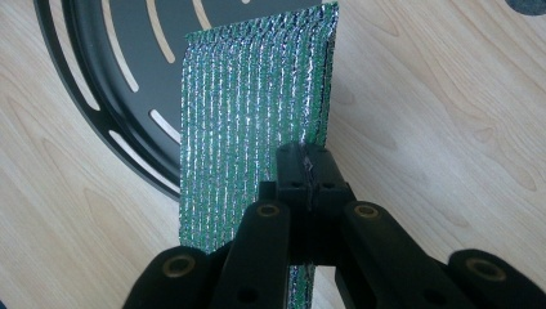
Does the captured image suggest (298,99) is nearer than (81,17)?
Yes

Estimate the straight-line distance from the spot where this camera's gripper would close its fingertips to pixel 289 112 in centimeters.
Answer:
2.6

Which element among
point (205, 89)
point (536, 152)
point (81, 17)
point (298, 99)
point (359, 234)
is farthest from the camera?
point (81, 17)

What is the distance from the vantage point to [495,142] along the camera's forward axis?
22.0 centimetres

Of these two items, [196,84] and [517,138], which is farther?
[517,138]

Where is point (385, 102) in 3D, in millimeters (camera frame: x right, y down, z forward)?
(92, -42, 226)

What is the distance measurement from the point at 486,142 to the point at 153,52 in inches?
11.14

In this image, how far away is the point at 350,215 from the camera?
7.1cm

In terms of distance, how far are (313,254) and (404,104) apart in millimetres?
186

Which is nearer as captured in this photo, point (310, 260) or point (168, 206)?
point (310, 260)

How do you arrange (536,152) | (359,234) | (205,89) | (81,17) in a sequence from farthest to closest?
(81,17) → (536,152) → (205,89) → (359,234)

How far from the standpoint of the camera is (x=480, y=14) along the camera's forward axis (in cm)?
22.1

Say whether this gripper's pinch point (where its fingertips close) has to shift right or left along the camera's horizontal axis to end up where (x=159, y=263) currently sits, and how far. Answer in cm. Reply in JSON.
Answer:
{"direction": "left", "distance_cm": 3.2}

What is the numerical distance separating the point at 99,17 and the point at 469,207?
34.8 centimetres

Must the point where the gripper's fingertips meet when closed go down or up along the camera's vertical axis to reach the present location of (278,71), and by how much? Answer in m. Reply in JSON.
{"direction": "up", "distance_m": 0.042}

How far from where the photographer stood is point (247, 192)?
13.9 centimetres

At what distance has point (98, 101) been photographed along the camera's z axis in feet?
0.768

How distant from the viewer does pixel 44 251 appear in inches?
9.76

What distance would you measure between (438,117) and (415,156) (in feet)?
0.118

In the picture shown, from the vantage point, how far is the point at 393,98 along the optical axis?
0.226m

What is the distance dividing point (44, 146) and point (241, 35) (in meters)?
0.227

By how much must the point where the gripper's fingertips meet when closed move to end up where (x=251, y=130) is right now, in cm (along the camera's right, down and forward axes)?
(-1.9, -1.8, 2.3)

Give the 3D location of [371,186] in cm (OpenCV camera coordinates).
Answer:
(8.1, 2.6, 22.8)

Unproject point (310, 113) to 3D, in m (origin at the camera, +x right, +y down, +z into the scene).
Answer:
(0.016, -0.016, 0.115)

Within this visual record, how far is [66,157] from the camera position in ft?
0.808

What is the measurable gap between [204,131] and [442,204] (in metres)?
0.194

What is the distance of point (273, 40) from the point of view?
120 millimetres
